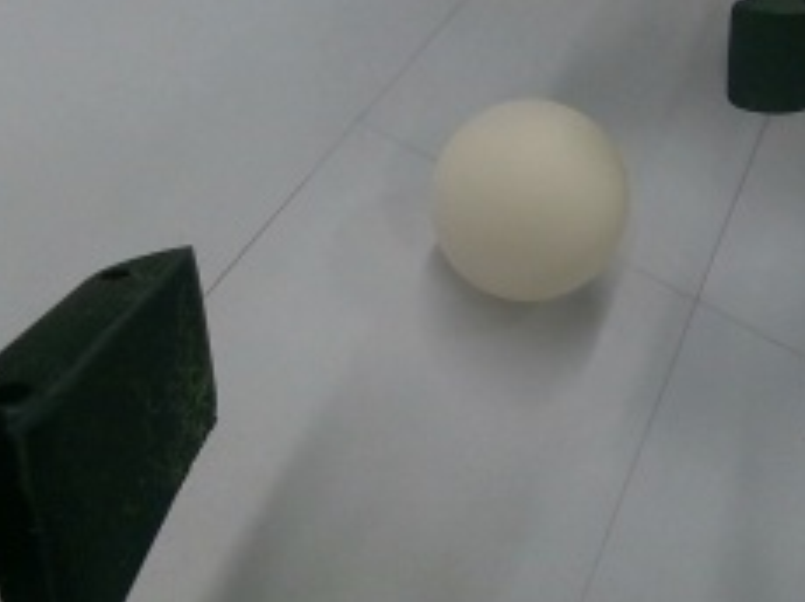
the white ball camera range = 13.8cm
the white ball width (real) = 3.7cm
